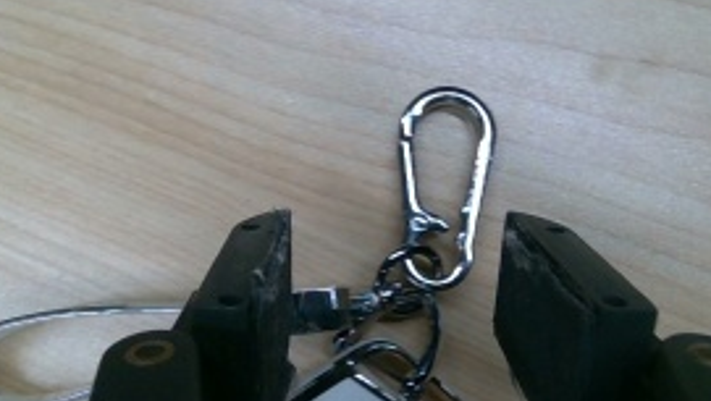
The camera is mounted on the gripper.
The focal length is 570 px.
| carabiner pixel | (447, 171) |
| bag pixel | Not visible |
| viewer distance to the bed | Not in frame |
| closer to viewer the point at (287, 263) vs the point at (326, 179) | The point at (287, 263) |
| measured depth of the point at (586, 190) | 131 mm |
